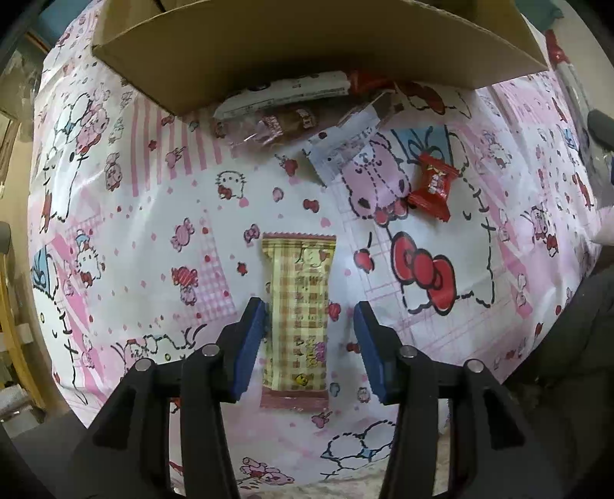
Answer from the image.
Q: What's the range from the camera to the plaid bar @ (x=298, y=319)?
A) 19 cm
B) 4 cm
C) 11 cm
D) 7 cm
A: C)
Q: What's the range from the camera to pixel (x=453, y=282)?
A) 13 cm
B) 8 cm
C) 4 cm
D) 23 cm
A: A)
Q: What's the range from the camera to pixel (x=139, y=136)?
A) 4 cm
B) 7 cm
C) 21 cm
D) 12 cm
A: D)
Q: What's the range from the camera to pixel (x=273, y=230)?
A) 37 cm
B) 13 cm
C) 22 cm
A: B)
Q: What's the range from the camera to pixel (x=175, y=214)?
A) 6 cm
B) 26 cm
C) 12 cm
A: C)
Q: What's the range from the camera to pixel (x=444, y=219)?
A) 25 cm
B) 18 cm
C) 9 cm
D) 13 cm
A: D)
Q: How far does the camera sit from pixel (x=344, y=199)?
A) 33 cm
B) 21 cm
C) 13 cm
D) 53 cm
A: C)
